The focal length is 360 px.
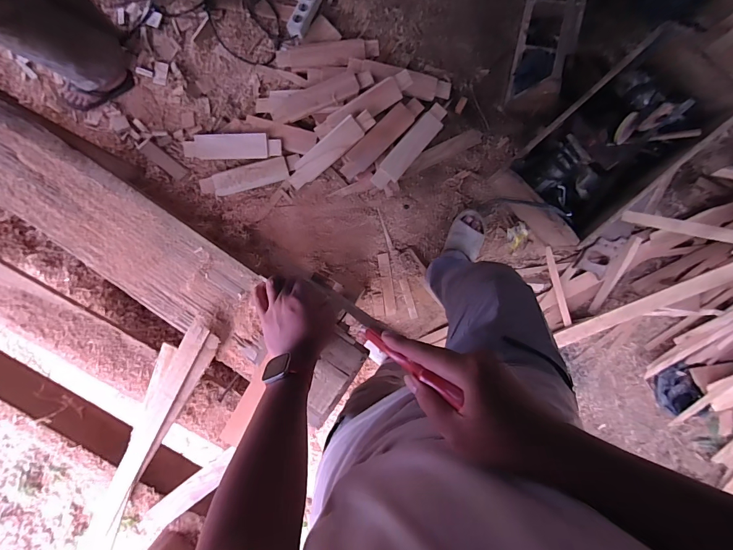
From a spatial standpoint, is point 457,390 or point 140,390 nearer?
point 457,390

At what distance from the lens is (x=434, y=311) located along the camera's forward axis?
1315mm

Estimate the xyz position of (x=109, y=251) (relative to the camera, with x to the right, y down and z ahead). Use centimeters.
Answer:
(-43.3, -3.9, 61.1)

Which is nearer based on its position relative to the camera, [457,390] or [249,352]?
[457,390]

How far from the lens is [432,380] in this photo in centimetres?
32.9

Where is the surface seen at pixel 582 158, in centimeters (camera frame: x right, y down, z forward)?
(60.5, -32.6, 101.7)

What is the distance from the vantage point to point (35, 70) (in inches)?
46.82

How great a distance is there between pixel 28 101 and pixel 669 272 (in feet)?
7.082

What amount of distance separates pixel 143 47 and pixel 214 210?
58.6 centimetres

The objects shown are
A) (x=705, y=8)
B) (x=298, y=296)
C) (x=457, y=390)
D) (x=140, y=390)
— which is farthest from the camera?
(x=705, y=8)

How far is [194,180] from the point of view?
1235 mm

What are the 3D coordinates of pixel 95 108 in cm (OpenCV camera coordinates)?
(-90.2, -55.4, 120.7)

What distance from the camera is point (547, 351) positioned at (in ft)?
1.893

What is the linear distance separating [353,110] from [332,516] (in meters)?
1.122

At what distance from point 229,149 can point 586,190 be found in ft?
3.853

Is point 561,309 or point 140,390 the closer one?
point 140,390

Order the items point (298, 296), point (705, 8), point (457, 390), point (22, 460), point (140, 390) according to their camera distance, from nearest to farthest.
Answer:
point (457, 390) < point (298, 296) < point (140, 390) < point (705, 8) < point (22, 460)

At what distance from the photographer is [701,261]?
1182mm

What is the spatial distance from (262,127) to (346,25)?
17.84 inches

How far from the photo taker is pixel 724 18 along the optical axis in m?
1.117

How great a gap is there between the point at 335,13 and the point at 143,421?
1315 mm

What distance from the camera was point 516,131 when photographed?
4.150ft

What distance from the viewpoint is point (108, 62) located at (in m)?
1.141
